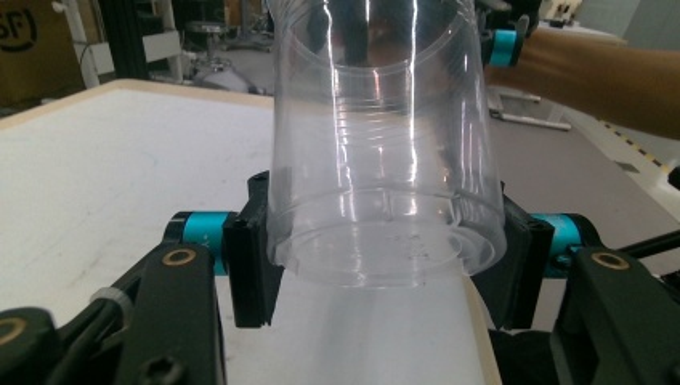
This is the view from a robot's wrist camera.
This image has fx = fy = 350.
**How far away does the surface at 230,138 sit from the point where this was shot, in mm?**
It's roughly 440 mm from the lens.

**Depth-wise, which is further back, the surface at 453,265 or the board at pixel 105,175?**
The board at pixel 105,175, it's more distant.

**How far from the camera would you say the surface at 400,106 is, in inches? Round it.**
I'd estimate 3 in.

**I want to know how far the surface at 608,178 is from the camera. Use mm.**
About 2097 mm from the camera.

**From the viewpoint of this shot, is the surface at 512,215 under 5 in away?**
Yes.

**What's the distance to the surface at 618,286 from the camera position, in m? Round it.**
0.06 m.

